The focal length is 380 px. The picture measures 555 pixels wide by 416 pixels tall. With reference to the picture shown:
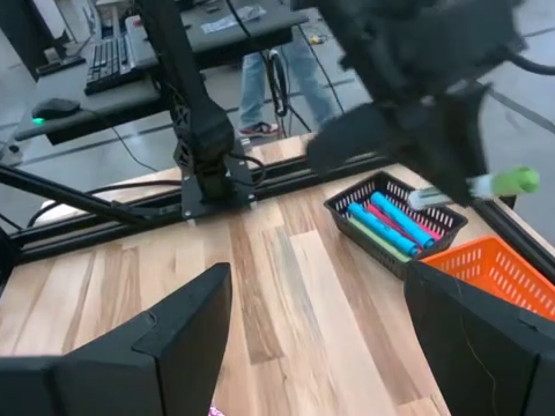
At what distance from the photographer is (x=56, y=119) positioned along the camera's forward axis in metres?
0.904

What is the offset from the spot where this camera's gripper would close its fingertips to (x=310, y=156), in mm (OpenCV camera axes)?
(11, -55, 156)

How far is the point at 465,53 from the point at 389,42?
0.167ft

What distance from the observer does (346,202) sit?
0.547 m

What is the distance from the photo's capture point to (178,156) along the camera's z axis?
0.575 metres

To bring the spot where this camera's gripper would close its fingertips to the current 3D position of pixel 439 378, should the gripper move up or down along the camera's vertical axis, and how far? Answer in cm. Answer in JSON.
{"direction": "down", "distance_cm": 2.1}

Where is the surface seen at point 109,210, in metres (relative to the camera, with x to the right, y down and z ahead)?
(-0.267, 0.005, 0.597)

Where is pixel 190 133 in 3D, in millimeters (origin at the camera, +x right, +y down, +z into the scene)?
(-122, -104, 525)

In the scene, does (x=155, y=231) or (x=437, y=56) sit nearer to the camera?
(x=437, y=56)

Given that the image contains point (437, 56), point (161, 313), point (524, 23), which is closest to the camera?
point (161, 313)

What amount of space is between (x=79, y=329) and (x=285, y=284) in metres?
0.282

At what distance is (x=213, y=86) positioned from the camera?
3.244 metres

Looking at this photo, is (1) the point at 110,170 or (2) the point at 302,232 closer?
(2) the point at 302,232

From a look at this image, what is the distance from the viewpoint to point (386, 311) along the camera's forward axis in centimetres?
44.1

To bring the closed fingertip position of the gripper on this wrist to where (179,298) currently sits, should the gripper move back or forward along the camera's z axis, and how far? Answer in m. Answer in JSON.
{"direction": "back", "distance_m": 0.027}

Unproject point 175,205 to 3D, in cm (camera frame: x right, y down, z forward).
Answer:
(-17.6, -0.5, 64.7)

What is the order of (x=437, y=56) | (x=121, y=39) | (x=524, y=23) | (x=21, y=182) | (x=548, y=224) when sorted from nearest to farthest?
(x=437, y=56), (x=21, y=182), (x=121, y=39), (x=548, y=224), (x=524, y=23)

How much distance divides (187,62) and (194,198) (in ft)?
0.742

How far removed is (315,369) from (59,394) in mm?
404

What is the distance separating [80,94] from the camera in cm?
100.5

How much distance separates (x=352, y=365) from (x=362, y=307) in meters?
0.074

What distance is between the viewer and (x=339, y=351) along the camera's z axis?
1.359ft

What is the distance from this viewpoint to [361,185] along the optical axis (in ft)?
1.807

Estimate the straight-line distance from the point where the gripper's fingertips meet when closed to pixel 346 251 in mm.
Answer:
424

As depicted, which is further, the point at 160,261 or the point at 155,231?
the point at 155,231

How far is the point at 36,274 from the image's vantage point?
0.599m
